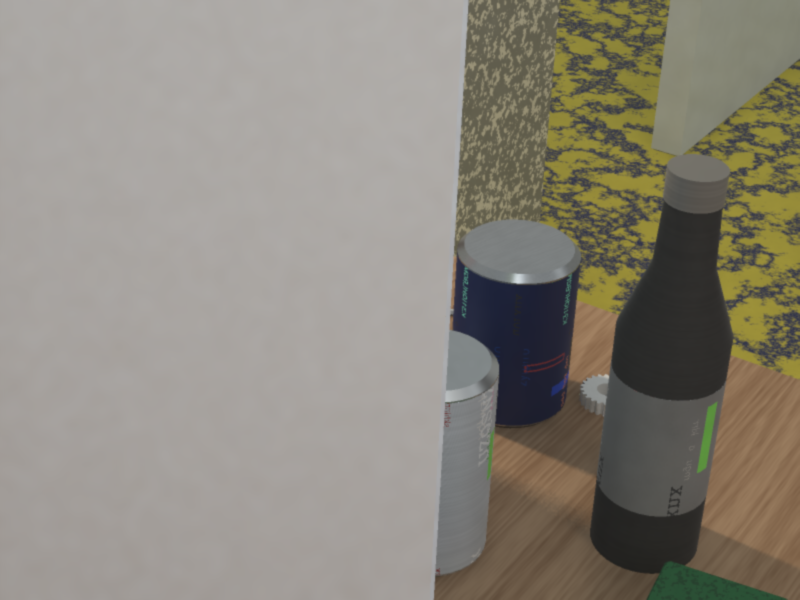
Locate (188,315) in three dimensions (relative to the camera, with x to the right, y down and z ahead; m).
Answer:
(-0.073, 0.005, 0.531)

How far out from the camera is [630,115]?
3.131 meters

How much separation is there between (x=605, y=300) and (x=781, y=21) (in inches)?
40.47

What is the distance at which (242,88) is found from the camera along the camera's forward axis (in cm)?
49.1

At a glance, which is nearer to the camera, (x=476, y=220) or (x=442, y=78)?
(x=442, y=78)

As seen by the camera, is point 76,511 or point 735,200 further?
point 735,200

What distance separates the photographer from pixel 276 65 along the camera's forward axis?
19.27 inches

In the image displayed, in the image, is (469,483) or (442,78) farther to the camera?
(469,483)

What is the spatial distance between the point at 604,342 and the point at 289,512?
0.486 metres

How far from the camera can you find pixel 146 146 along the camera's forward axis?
0.495 meters

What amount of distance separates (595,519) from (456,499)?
3.69 inches

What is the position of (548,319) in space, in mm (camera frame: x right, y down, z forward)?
(87, 11, 907)

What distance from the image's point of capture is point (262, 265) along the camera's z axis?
527 mm

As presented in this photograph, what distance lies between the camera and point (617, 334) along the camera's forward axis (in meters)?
0.788

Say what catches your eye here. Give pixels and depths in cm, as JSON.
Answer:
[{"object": "bottle", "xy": [666, 382], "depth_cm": 77.3}]

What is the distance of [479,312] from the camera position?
2.983ft

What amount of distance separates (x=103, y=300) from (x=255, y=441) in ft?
0.270

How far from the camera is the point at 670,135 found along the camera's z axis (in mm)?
2959
